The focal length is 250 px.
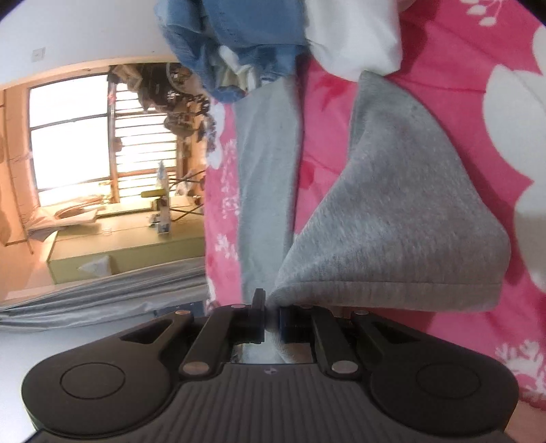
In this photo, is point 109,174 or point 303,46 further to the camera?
point 109,174

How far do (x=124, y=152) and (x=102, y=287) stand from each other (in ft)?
5.881

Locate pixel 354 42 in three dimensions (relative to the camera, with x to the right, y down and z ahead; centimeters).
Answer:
(8.0, -18.4, 18.7)

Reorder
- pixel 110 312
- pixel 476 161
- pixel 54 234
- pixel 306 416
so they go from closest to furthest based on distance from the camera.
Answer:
pixel 306 416, pixel 476 161, pixel 110 312, pixel 54 234

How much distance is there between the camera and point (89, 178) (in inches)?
97.78

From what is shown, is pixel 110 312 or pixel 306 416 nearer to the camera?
pixel 306 416

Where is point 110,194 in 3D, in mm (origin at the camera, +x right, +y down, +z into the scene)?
(-1962, -448, 2610)

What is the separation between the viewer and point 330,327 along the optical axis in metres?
0.078

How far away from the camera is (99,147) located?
7.815 ft

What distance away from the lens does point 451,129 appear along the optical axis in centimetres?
15.3

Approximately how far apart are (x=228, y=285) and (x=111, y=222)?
2046mm

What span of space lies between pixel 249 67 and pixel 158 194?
1828 millimetres

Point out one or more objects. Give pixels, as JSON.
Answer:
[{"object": "white garment", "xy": [355, 37]}]

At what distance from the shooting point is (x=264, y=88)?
15.85 inches

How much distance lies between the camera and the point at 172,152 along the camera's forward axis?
2.848m

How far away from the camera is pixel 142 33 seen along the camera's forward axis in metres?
0.952

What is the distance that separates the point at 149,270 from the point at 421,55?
6.291 feet

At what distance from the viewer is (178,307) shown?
1.669m
